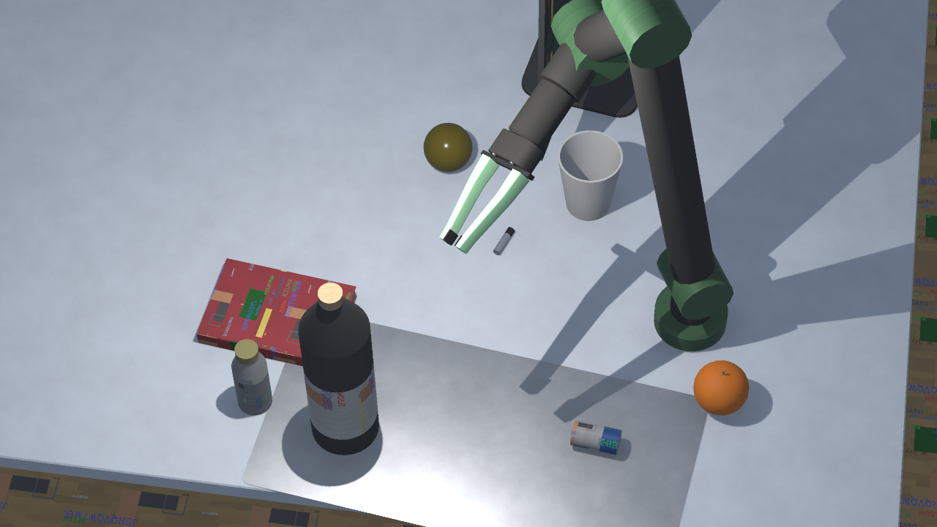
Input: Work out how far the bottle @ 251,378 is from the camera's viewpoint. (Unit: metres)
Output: 3.03 m
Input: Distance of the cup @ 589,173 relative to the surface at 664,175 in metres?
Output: 0.46 m
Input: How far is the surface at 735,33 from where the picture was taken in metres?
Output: 3.46 m
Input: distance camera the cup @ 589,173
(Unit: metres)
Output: 3.28 m
